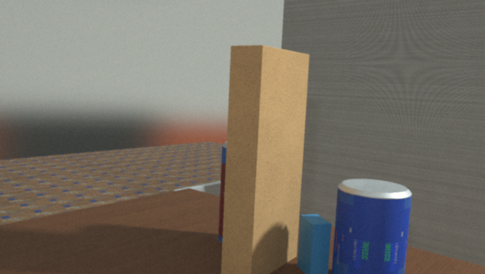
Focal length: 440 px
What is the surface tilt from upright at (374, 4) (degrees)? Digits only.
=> 0
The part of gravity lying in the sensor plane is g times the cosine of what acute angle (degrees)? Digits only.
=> 6
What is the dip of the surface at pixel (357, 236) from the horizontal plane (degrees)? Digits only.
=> 90
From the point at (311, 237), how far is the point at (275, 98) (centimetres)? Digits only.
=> 15.6
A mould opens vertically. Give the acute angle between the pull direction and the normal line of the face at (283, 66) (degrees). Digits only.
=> 90
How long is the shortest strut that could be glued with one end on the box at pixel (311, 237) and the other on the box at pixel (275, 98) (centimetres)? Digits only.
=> 1.4
